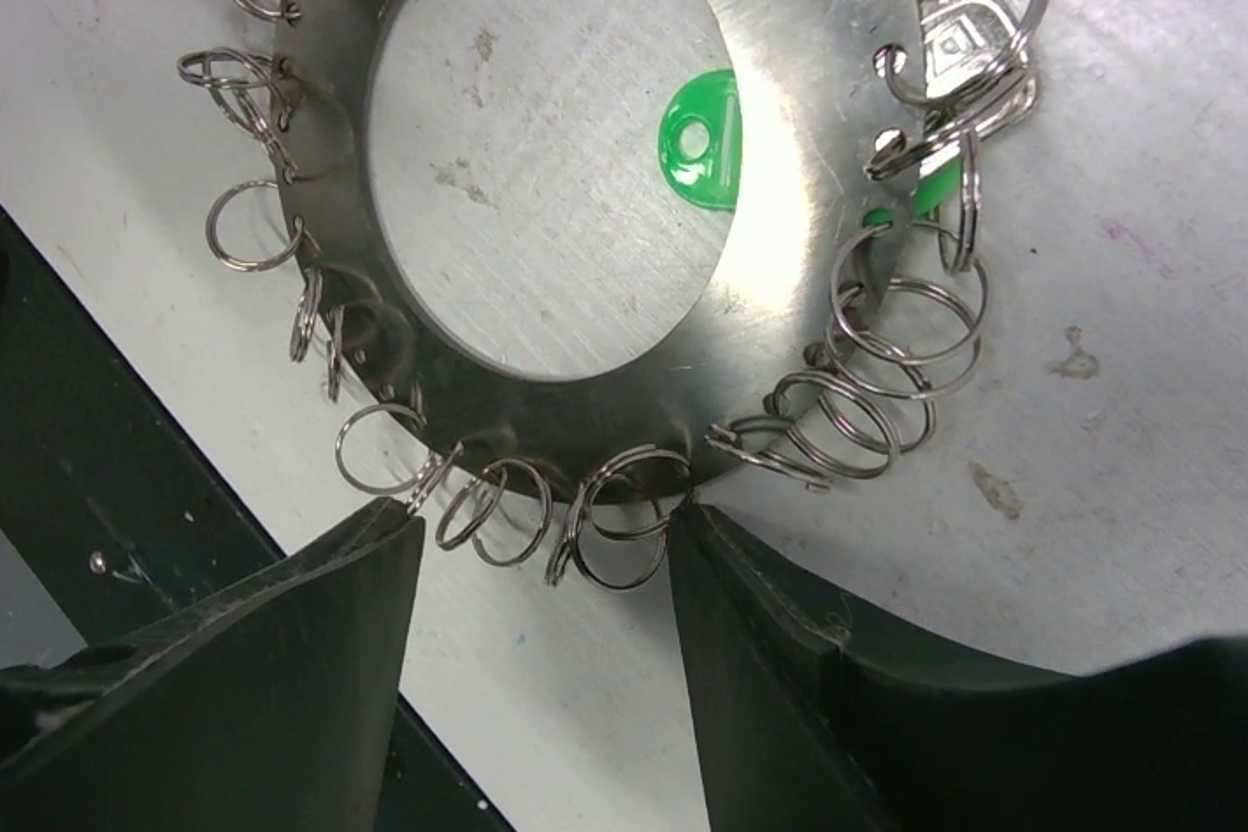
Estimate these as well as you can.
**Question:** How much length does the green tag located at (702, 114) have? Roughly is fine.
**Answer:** 2 cm

